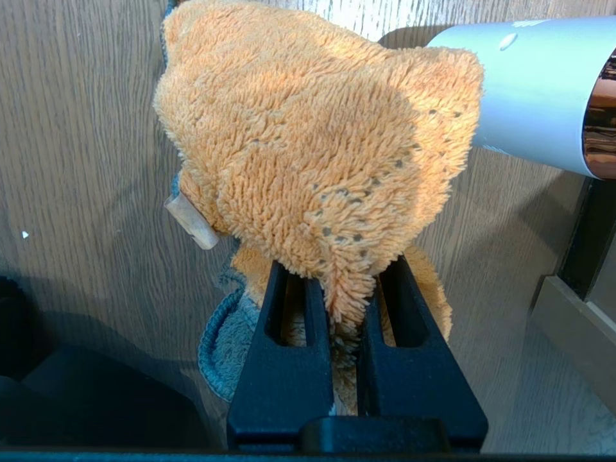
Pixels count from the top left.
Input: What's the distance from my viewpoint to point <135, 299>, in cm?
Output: Looks like 46.9 cm.
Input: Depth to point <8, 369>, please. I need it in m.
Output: 0.410 m or so.
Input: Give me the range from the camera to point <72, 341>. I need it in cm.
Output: Estimated at 49.0 cm.
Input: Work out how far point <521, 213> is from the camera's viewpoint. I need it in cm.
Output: 45.5 cm.
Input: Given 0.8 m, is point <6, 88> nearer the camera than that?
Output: Yes.
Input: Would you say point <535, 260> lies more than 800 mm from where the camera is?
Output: No.
